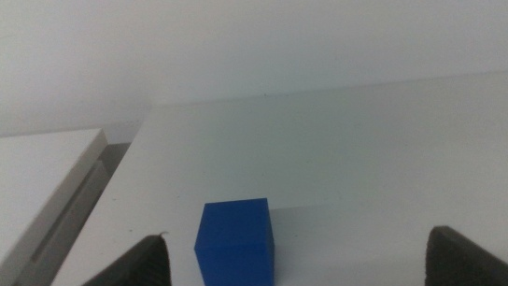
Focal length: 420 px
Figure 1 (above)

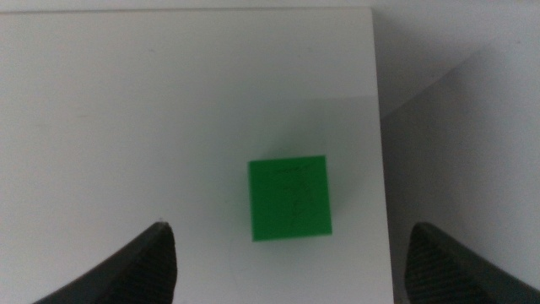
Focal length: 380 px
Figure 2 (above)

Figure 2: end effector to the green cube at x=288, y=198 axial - 11.0 cm.
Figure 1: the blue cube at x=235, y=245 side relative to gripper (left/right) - Left.
